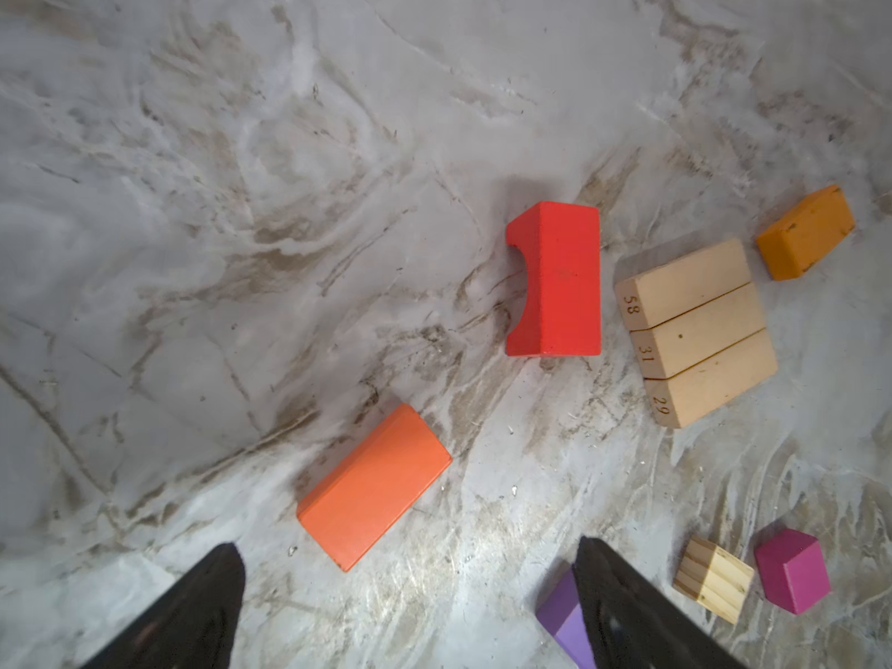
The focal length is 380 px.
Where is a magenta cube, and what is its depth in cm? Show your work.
Location: (792, 570)
Endpoints: (762, 579), (824, 562)
Size in the image = √((824 − 762)² + (579 − 562)²) = 64 px
Actual size ≈ 3.5 cm
Distance = focal length × actual size ÷ size in the image = 380 × 3.5 ÷ 64 = 20.8 cm
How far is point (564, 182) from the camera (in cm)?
19.5
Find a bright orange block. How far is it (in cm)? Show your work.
Location: (374, 486)
Endpoints: (346, 458), (403, 515)
Size in the image = √((403 − 346)² + (515 − 458)²) = 81 px
Actual size ≈ 3.2 cm
Distance = focal length × actual size ÷ size in the image = 380 × 3.2 ÷ 81 = 15.0 cm
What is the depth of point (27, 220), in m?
0.14
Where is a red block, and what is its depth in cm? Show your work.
Location: (555, 280)
Endpoints: (554, 202), (554, 356)
Size in the image = 356 − 202 = 154 px
Actual size ≈ 6.1 cm
Distance = focal length × actual size ÷ size in the image = 380 × 6.1 ÷ 154 = 15.1 cm
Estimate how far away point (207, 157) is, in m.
0.15
